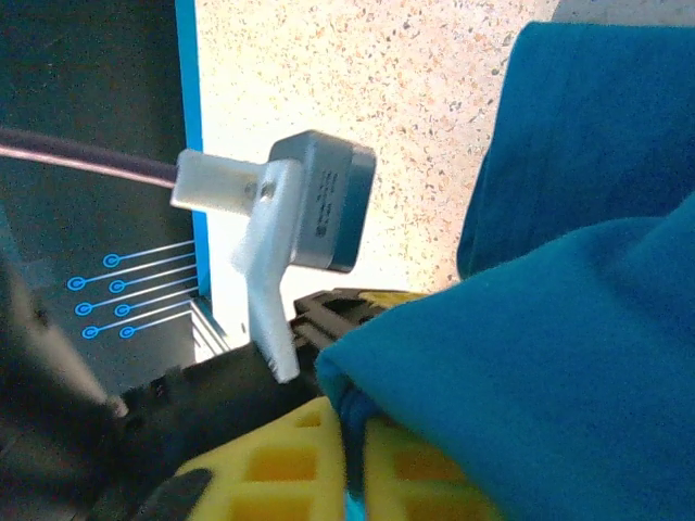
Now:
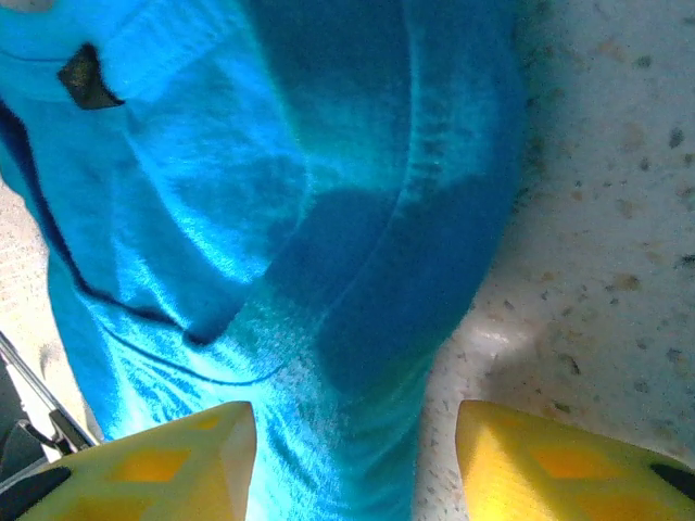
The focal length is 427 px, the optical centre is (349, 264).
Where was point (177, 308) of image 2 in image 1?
out of view
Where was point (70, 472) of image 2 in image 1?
on the gripper
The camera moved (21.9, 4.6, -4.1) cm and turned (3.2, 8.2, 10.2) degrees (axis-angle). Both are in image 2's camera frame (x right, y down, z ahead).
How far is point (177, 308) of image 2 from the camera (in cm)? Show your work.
Same point in image 1: out of view, so can't triangulate
Depth ≈ 12.1 cm
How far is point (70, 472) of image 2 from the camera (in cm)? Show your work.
Same point in image 1: it moves with the camera, so can't triangulate
Depth ≈ 6.3 cm
